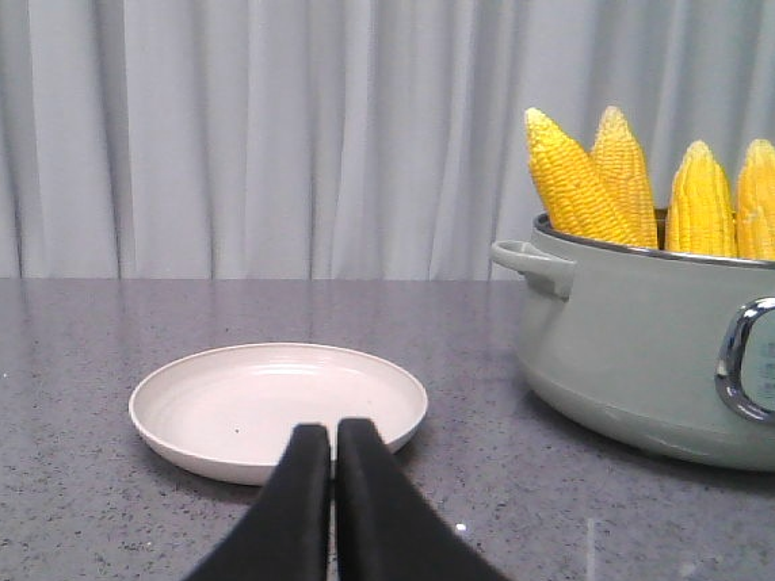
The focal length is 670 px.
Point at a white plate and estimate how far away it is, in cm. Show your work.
Location: (279, 408)
Endpoints: (139, 433), (424, 386)
Apparent size = √((424 − 139)² + (433 − 386)²) = 289 px
Real size ≈ 19.2 cm
Distance from the camera = focal length × real size / apparent size = 670 × 19.2 / 289 = 44.5 cm
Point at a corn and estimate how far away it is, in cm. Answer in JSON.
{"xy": [590, 178], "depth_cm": 47.2}
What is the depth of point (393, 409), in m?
0.46
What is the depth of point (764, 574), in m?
0.32
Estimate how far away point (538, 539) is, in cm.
34.6
